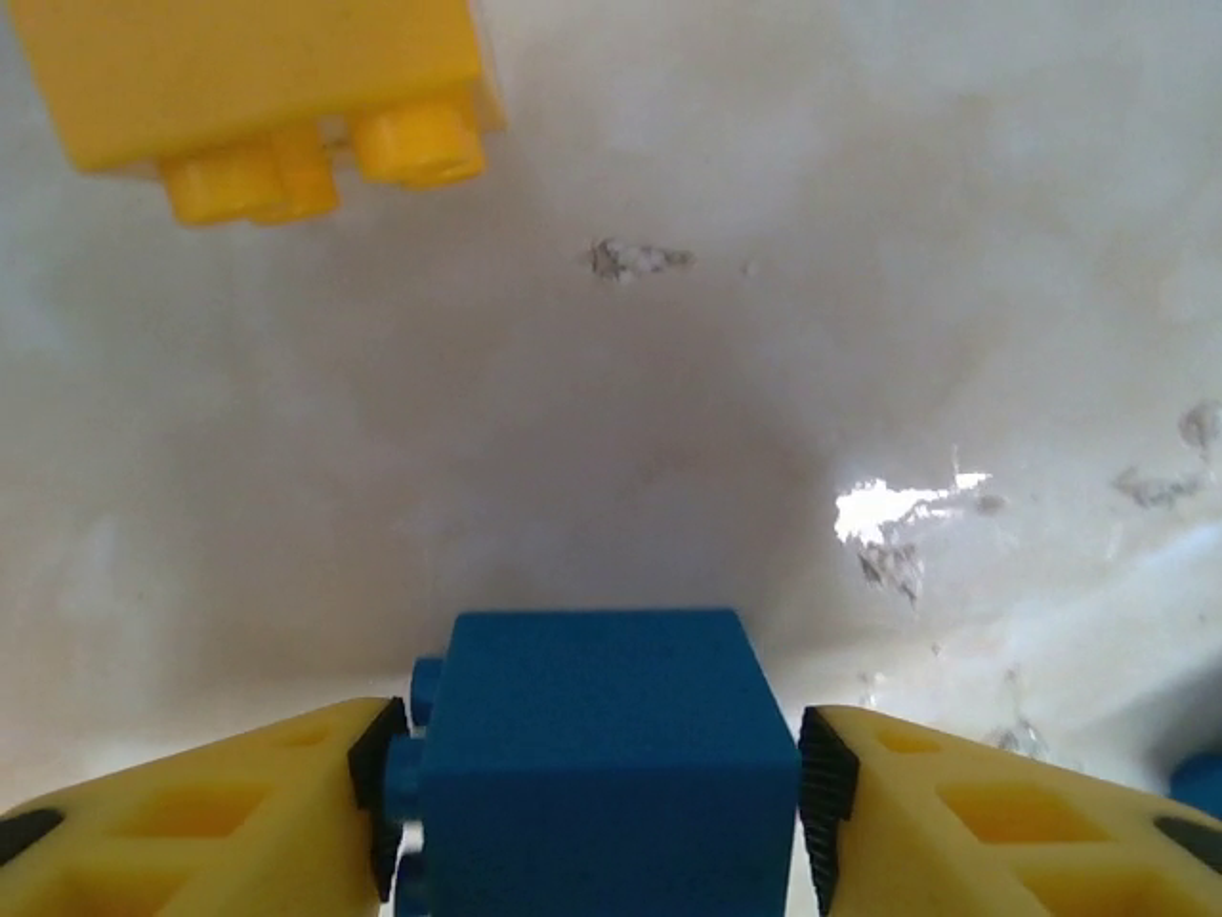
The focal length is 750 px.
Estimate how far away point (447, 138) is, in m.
0.061
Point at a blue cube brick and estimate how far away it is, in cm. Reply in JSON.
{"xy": [613, 768], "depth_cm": 7.3}
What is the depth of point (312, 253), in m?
0.088
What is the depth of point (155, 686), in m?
0.104
